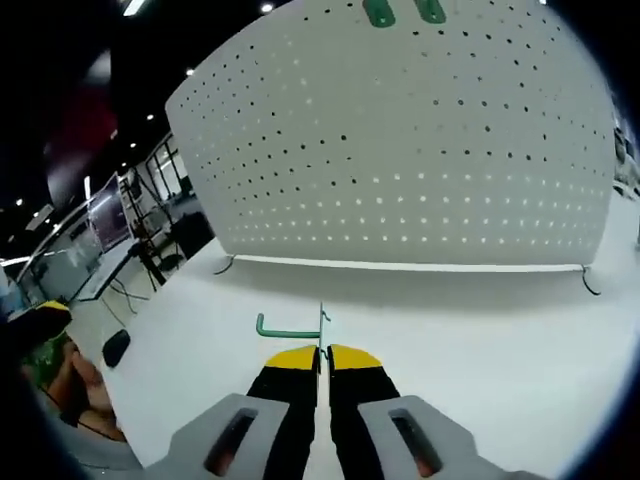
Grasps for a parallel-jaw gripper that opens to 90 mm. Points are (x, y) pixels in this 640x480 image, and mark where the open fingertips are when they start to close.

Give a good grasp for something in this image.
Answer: [[263, 351], [286, 329]]

